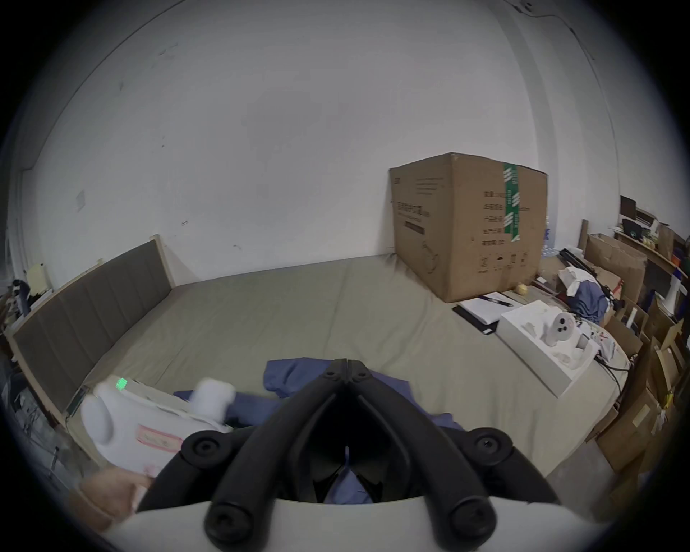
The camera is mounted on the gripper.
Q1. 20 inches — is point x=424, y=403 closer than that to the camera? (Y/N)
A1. Y.

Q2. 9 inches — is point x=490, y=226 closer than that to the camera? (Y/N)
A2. N.

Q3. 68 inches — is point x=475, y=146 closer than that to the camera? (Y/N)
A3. Y.

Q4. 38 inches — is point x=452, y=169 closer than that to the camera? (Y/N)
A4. Y.

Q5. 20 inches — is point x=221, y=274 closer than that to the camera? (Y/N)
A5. N.

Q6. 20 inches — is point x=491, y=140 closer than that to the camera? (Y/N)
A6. N.

